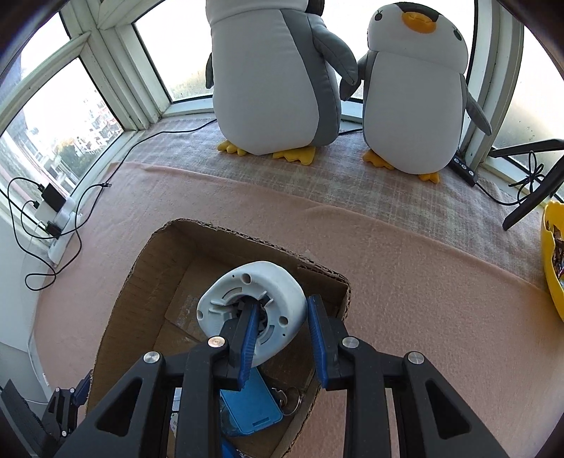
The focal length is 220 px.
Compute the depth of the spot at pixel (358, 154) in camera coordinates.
I'd say 258 mm.
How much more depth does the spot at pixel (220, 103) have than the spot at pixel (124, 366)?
By about 85 mm.
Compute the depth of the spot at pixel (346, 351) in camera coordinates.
Maybe 72 mm.
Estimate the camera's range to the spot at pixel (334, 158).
Somewhere near 260 mm.
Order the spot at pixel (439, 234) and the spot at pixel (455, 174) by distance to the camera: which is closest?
the spot at pixel (439, 234)
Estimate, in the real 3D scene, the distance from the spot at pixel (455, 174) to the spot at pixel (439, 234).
~117 mm
